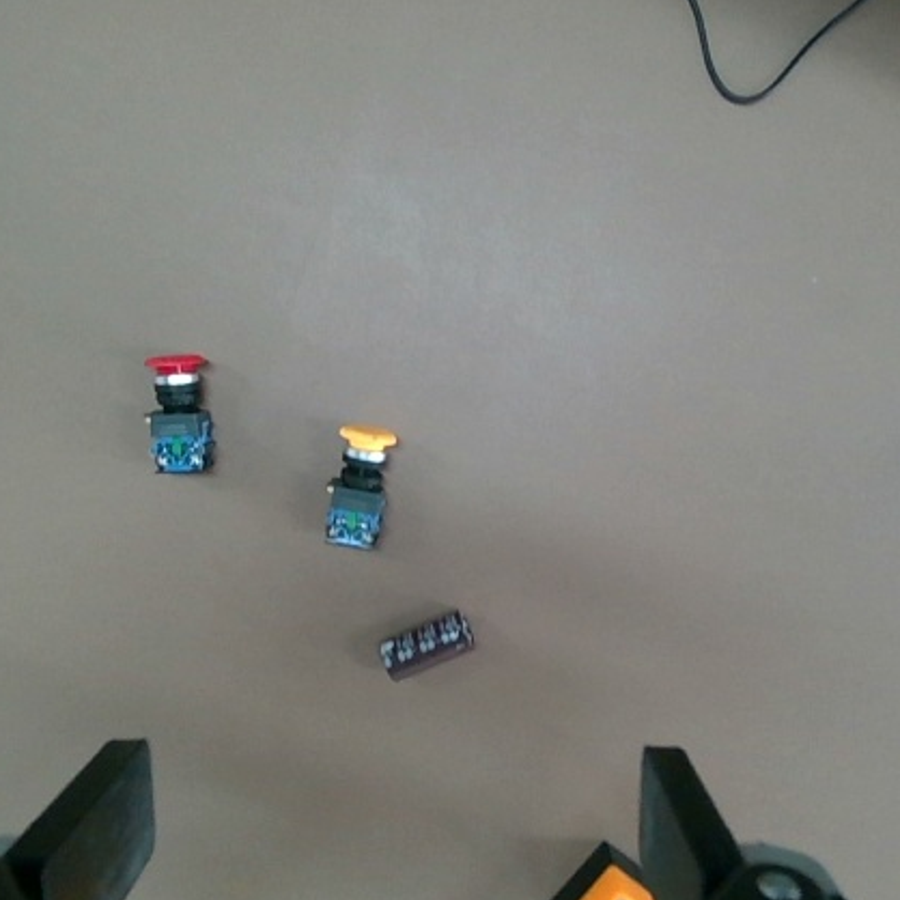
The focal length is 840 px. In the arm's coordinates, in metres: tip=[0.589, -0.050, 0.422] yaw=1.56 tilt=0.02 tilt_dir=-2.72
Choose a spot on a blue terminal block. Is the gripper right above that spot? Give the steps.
Blue terminal block: at (356, 494)
Going straight down, the gripper lands at: (445, 492)
Offset right in the picture: about -0.058 m
Offset up in the picture: about 0.002 m
Picture right, in the arm's axes = (cos(yaw), sin(yaw)) = (cos(1.56), sin(1.56)) = (0.011, 1.000)
Picture up, in the arm's axes = (-sin(yaw), cos(yaw)) = (-1.000, 0.011)
Move = offset right * picture right + offset up * picture up = -0.058 * (0.011, 1.000) + 0.002 * (-1.000, 0.011) = (-0.003, -0.058) m
Target = tip + move = (0.589, -0.050) + (-0.003, -0.058) = (0.586, -0.108) m
Length of the move = sqrt((-0.003)^2 + (-0.058)^2) = 0.058 m
Lined up (within 0.02 m)? 0.058 >= 0.02, so no
